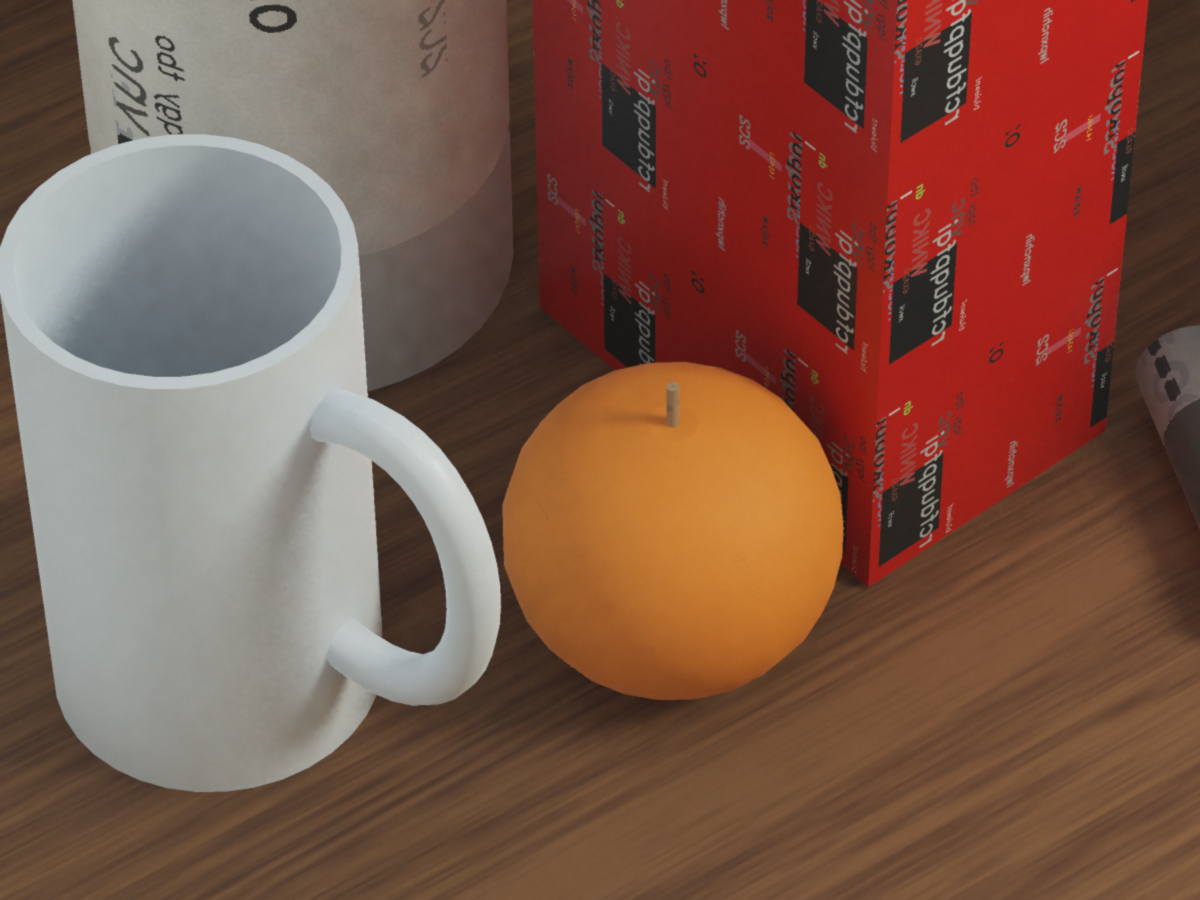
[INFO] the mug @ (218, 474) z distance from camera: 885 millimeters
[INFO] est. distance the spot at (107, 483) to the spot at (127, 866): 89 millimeters
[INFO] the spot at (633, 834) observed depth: 943 millimeters
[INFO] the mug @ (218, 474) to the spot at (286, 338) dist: 62 millimeters
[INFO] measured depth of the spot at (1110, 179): 954 millimeters
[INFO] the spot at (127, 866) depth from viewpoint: 938 millimeters
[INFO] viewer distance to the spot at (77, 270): 920 millimeters
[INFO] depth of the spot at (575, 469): 931 millimeters
